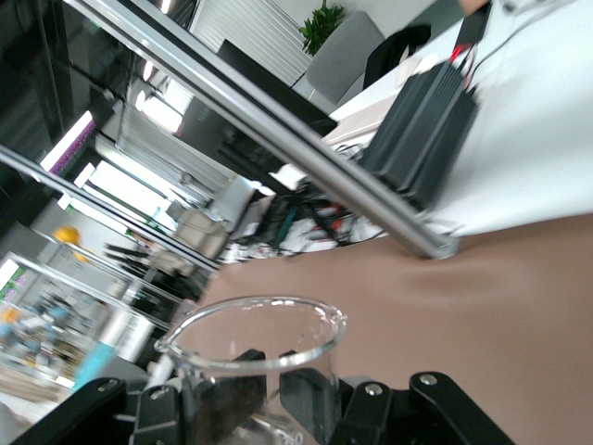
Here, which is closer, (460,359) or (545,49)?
(460,359)

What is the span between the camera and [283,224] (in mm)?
1124

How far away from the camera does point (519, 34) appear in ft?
2.31

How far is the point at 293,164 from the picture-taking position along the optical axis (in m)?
0.46

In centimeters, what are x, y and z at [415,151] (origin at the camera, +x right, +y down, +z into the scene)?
(20.1, -12.5, 61.6)

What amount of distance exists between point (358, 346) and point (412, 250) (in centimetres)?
17.9

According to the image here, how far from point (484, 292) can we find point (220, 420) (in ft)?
1.42

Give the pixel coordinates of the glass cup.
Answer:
[255, 356]

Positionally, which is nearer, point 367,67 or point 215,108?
point 215,108

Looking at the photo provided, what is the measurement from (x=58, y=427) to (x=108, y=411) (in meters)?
0.01

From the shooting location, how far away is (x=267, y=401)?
0.10 m

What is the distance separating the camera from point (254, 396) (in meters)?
0.10

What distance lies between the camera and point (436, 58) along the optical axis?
3.095ft

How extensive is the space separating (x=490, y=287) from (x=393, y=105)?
41.3 cm

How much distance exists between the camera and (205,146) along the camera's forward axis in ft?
3.71

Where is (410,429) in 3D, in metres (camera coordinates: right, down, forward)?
(0.030, 0.055, 0.095)

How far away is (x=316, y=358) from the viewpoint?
10.6 centimetres

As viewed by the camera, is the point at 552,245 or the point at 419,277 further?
the point at 419,277
